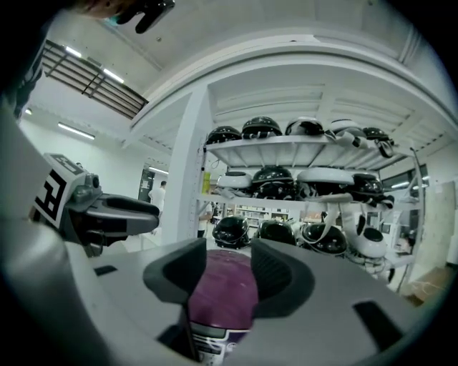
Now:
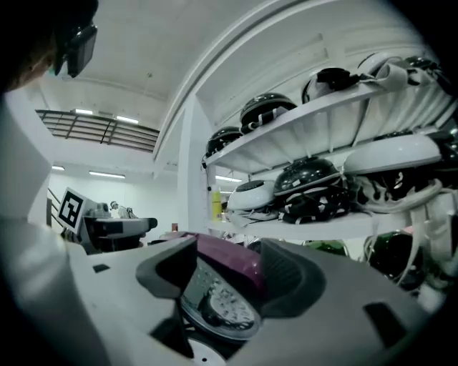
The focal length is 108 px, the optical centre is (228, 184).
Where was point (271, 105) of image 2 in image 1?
[267, 128]
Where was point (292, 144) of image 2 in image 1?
[269, 155]
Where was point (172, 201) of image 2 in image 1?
[137, 176]
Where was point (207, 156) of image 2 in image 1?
[207, 143]
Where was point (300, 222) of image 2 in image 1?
[266, 198]
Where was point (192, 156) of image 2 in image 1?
[193, 139]
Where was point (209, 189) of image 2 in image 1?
[202, 169]
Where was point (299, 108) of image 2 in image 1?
[282, 136]
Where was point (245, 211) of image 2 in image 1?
[233, 189]
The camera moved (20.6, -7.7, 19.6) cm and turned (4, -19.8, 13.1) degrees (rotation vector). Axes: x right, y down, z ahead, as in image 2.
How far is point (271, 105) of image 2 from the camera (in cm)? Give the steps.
Match in image 1: (267, 128)
Lens distortion: too large to triangulate
Depth by eye ≈ 37.1 cm
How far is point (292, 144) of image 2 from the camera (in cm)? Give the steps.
Match in image 1: (269, 155)
Lens distortion: too large to triangulate
Depth by eye ≈ 57.0 cm
